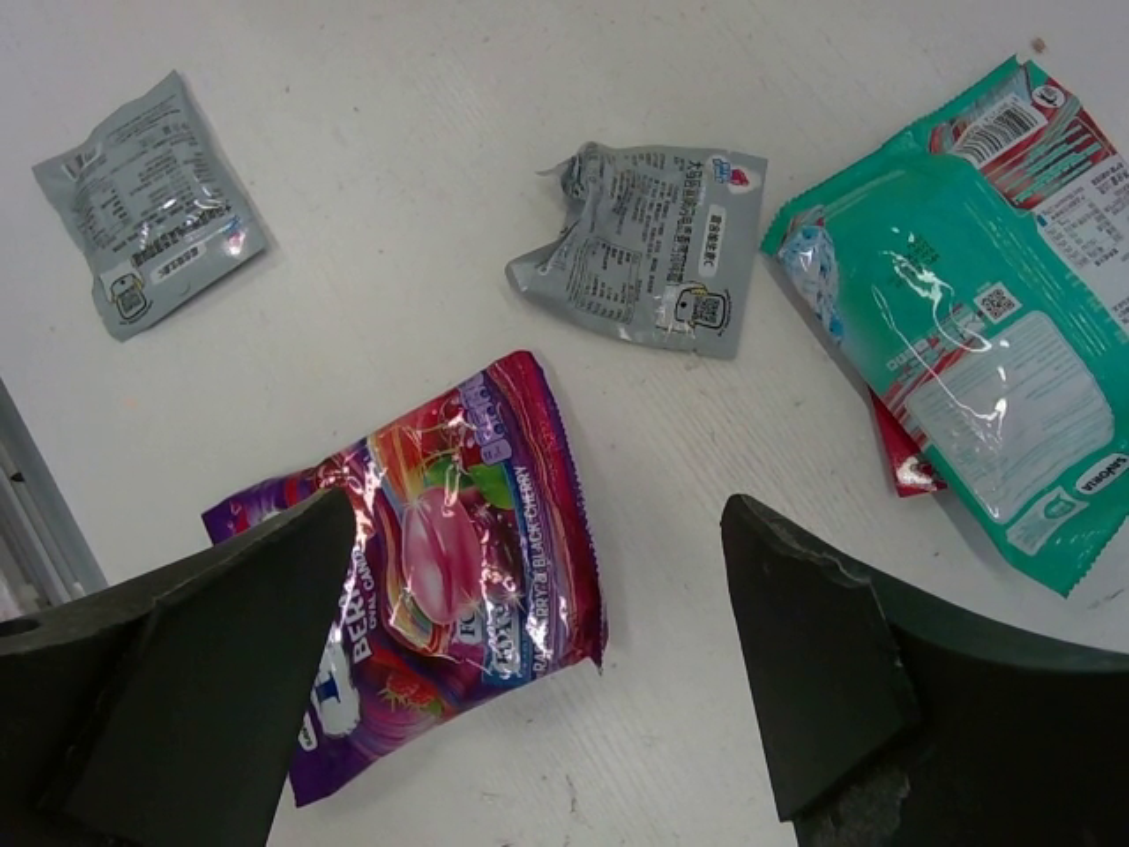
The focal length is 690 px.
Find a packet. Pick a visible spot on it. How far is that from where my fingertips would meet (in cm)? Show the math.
Where the fingertips would meet: pixel (535, 511), depth: about 14.9 cm
Packet: pixel (648, 265), depth: about 29.9 cm
Forward = object depth - fingertip depth = 29.9 - 14.9 = 15.0 cm
Right of the fingertips: about 4.2 cm
Down from the fingertips: about -8.9 cm
Distance = sqrt(forward^2 + right^2 + down^2) = sqrt(15.0^2 + 4.2^2 + (-8.9)^2) = 17.9 cm
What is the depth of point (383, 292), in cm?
31.8
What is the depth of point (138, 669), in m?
0.076
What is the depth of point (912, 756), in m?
0.070
